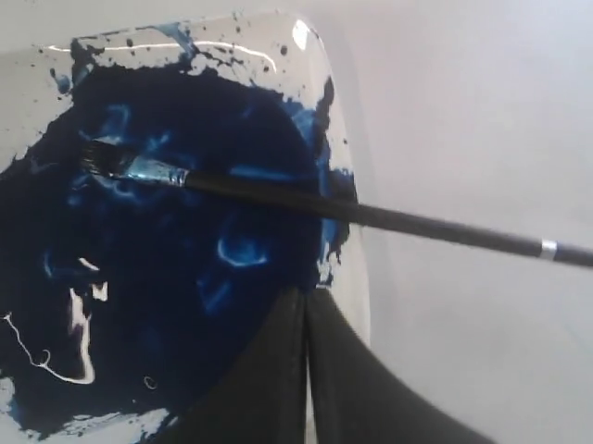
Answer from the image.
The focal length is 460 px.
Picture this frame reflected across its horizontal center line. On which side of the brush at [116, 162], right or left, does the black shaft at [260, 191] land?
right

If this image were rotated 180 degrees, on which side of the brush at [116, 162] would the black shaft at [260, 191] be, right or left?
left

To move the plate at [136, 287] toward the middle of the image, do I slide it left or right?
right

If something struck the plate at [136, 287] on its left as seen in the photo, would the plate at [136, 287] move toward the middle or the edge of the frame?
the middle

